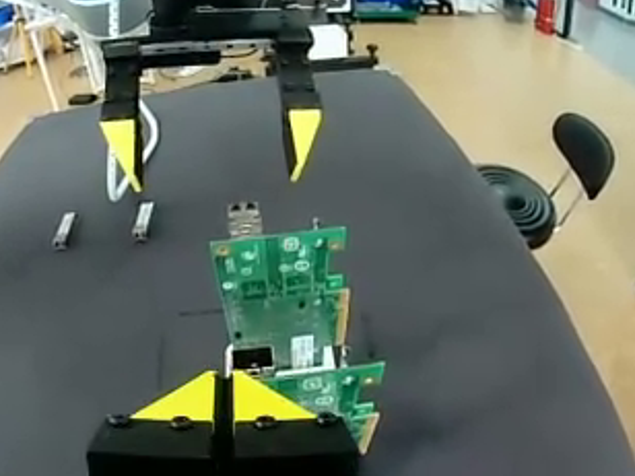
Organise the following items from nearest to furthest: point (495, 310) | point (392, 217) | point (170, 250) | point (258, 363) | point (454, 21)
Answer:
1. point (258, 363)
2. point (495, 310)
3. point (170, 250)
4. point (392, 217)
5. point (454, 21)

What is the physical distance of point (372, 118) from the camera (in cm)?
59.5

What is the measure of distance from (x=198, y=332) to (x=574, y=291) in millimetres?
1388

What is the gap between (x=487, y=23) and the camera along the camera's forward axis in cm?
356.4

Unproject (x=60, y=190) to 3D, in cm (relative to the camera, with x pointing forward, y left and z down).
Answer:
(48.8, 32.8, -6.0)

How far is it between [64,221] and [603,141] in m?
1.126

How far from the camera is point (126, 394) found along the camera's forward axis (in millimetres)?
289

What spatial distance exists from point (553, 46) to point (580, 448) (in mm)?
3966

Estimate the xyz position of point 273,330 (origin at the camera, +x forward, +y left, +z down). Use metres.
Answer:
(0.249, 0.025, 0.054)

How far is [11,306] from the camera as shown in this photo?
345mm

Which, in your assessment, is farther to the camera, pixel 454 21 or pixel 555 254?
pixel 454 21

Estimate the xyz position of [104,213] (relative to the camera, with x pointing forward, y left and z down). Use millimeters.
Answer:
(450, 240, -27)

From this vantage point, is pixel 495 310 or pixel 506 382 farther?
pixel 495 310

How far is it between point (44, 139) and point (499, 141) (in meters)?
1.970

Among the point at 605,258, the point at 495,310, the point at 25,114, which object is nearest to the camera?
the point at 495,310

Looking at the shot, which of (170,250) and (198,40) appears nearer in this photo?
(198,40)

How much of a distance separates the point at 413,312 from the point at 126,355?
23.5 cm

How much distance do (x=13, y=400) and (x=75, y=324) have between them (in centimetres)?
9.2

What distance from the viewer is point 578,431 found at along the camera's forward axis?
258mm

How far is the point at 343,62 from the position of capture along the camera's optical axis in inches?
88.11

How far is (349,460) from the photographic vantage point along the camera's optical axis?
0.075m

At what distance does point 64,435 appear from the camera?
0.257 m

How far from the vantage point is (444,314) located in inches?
13.68
